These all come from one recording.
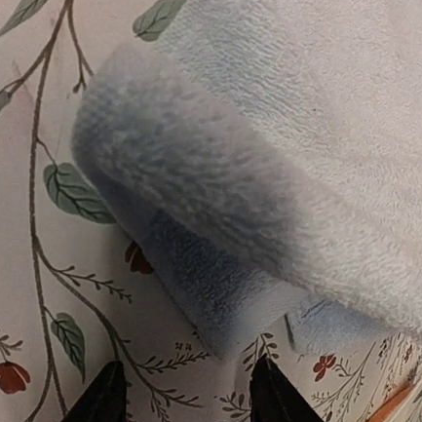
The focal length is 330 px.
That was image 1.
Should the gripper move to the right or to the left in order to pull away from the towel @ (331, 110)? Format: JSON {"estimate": "left"}
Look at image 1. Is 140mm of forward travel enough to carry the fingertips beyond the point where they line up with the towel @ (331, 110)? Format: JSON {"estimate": true}
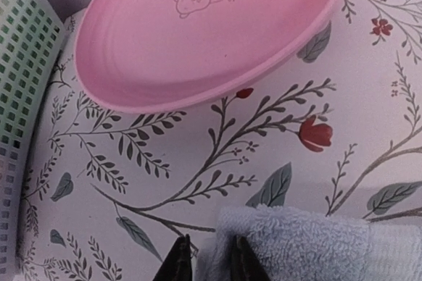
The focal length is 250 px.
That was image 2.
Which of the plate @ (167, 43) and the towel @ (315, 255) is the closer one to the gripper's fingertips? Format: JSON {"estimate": "towel"}
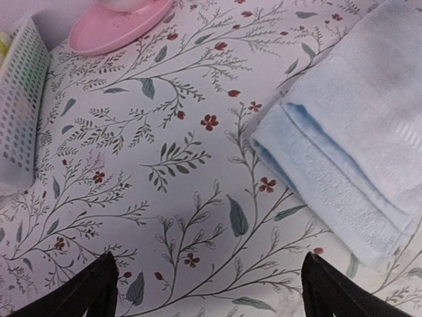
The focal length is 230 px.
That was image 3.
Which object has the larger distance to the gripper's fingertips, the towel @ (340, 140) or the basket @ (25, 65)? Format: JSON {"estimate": "basket"}
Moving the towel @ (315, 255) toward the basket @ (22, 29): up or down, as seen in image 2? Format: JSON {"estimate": "up"}
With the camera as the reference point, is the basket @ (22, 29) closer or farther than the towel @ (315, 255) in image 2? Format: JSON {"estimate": "farther"}
